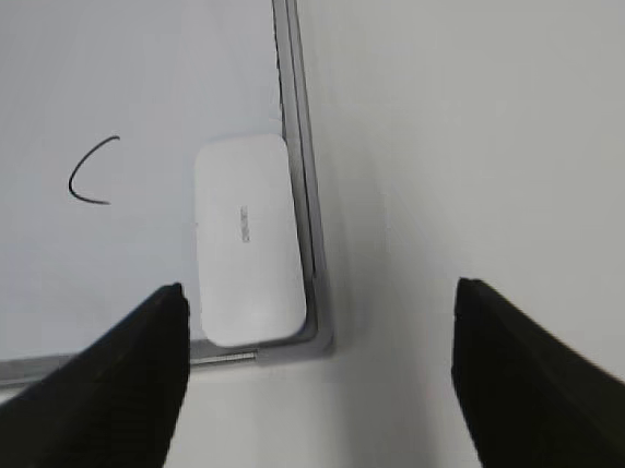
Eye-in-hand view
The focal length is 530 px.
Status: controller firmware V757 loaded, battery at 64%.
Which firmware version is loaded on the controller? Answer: The controller has firmware V757 loaded.
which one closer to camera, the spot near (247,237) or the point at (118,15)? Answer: the spot near (247,237)
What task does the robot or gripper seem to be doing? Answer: Possibly wiping marks off a whiteboard
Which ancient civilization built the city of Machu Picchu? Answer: Machu Picchu was built by the Inca civilization.
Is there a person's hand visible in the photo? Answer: No, there isn't.
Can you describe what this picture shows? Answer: A white rounded block lies in the corner of a grey-edged white board with a dark curved mark on it, on a pale surface, with dark gripper fingers at the bottom edges.
